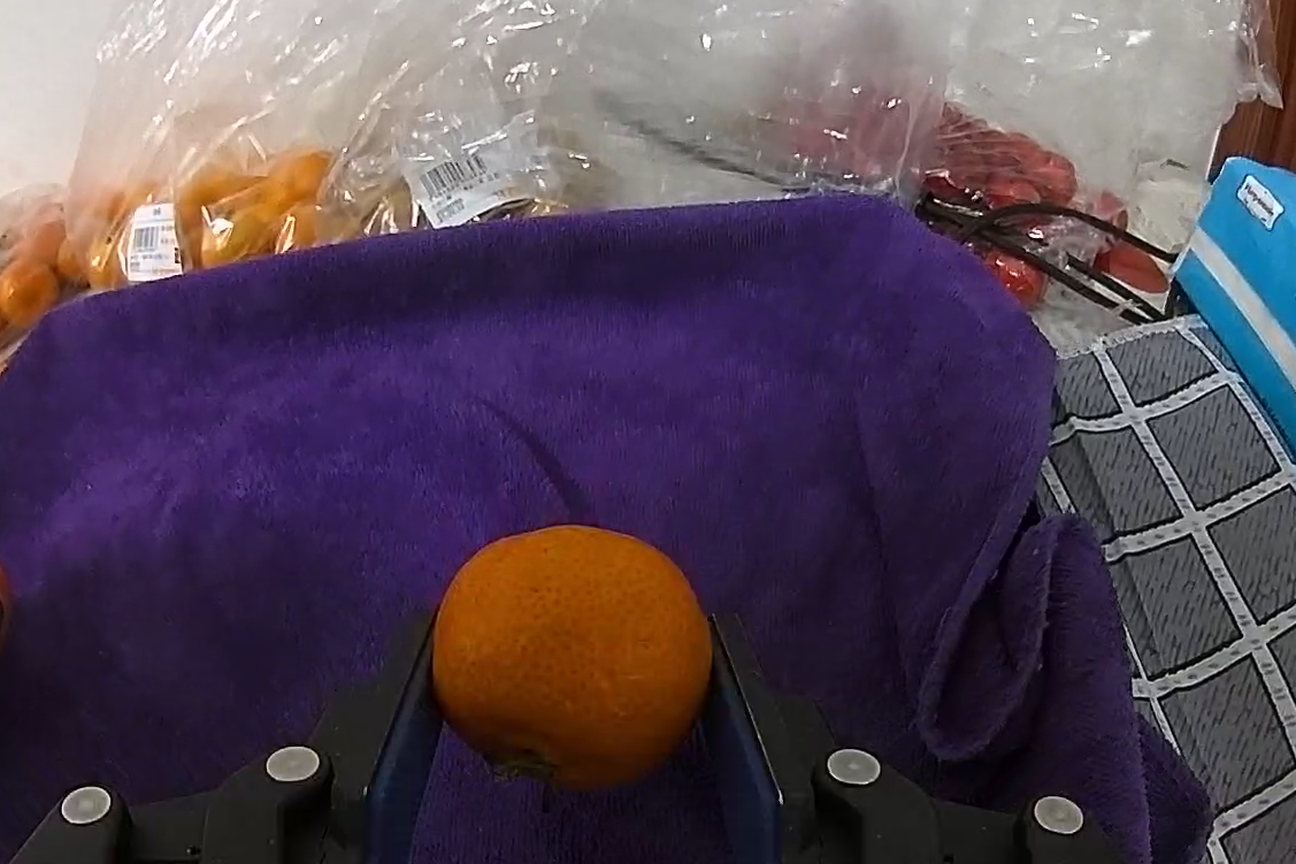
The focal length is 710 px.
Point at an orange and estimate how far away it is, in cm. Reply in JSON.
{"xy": [569, 635], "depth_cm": 9.4}
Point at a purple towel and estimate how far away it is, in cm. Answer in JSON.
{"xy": [217, 480], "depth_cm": 19.7}
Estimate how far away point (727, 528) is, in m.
0.161
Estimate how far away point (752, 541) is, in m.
0.158
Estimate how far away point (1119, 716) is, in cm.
8.7
